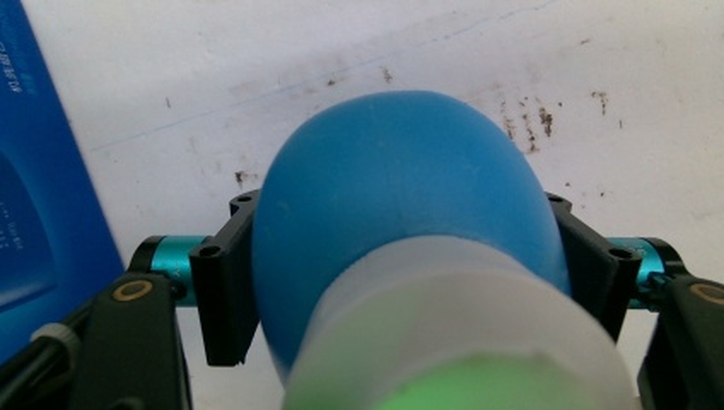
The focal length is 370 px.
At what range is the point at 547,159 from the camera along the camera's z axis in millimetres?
217

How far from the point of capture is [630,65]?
0.679 feet

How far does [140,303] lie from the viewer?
7.7cm

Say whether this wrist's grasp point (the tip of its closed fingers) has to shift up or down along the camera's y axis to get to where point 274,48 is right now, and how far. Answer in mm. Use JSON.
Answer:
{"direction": "up", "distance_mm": 90}

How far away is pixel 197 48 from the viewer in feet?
0.681

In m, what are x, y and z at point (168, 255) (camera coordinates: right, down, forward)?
(-0.053, 0.014, 0.100)

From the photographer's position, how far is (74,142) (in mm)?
212

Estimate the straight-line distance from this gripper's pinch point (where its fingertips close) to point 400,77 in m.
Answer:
0.124

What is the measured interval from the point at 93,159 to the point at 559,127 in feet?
0.897

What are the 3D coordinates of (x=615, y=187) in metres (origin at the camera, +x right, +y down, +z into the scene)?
(0.150, -0.011, 0.219)

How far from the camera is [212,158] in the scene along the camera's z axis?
0.713ft

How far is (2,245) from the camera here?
15.7 centimetres

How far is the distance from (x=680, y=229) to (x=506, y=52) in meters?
0.150

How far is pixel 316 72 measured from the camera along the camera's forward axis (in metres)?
0.210

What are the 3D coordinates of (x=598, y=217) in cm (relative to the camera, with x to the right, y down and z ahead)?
(14.2, 0.8, 22.2)

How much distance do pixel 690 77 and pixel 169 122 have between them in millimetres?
298

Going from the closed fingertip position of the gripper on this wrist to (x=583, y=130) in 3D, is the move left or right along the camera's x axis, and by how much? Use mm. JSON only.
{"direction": "right", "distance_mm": 118}

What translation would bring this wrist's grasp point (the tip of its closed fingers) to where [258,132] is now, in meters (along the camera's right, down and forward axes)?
(-0.070, -0.044, 0.104)

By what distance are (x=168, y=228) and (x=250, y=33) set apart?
12.4 centimetres

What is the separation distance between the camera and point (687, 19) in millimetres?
204

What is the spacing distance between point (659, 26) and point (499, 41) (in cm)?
8.9

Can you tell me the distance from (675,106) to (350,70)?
186 millimetres
